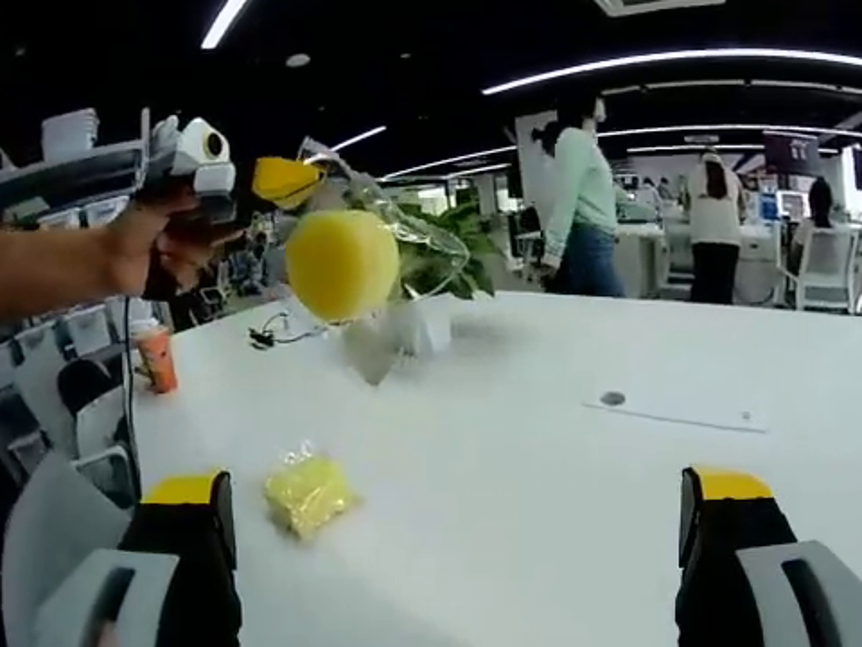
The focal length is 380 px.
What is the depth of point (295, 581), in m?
0.266
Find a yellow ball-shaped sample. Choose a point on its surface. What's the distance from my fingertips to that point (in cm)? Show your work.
Where the fingertips would meet: pixel (488, 465), depth ≈ 12.8 cm
Yellow ball-shaped sample: pixel (340, 252), depth ≈ 22.0 cm
Forward = object depth - fingertip depth = 22.0 - 12.8 = 9.2 cm
Right of the fingertips ≈ -8.2 cm
Down from the fingertips ≈ -9.0 cm
Total distance = sqrt(forward^2 + right^2 + down^2) = sqrt(9.2^2 + (-8.2)^2 + (-9.0)^2) = 15.3 cm
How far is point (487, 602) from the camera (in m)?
0.243
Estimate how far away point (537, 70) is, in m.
3.643
